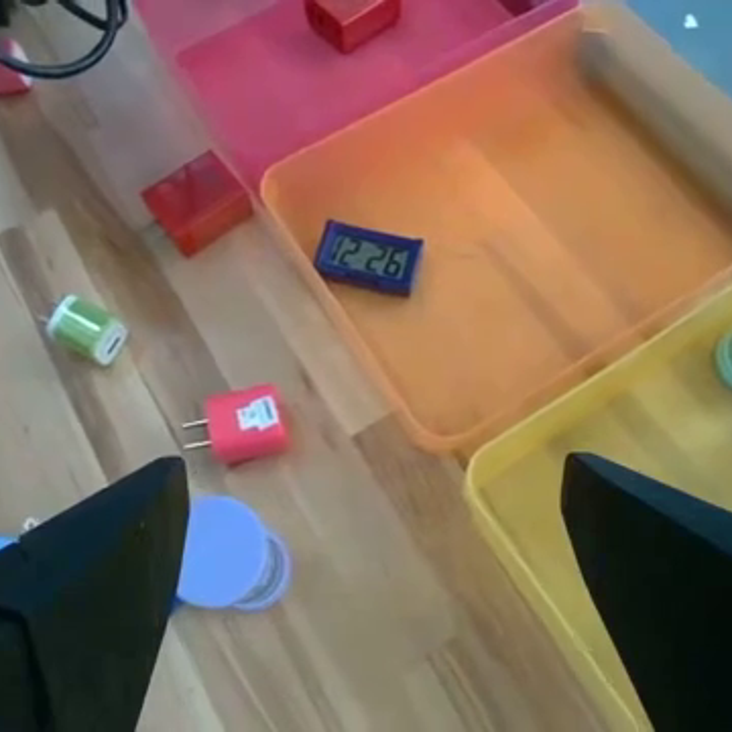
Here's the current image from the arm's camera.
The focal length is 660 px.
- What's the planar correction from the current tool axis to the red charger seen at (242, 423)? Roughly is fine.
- Aligning the claw with the red charger seen at (242, 423) in the gripper's own frame takes 5 centimetres to the left and 10 centimetres down.
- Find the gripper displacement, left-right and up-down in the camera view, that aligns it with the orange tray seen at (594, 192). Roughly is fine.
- Approximately 16 centimetres to the right and 1 centimetre up.
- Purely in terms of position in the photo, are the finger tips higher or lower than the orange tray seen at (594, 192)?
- The finger tips are lower in the photo.
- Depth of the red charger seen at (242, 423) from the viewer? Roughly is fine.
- Around 35 centimetres.
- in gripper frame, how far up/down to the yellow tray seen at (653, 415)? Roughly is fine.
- The up/down move of the end effector in its own frame that lines it up with the yellow tray seen at (653, 415) is 10 centimetres down.
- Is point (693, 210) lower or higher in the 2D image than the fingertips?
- Point (693, 210) is higher in the 2D image.
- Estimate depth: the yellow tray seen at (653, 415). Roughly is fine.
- The depth is 37 centimetres.
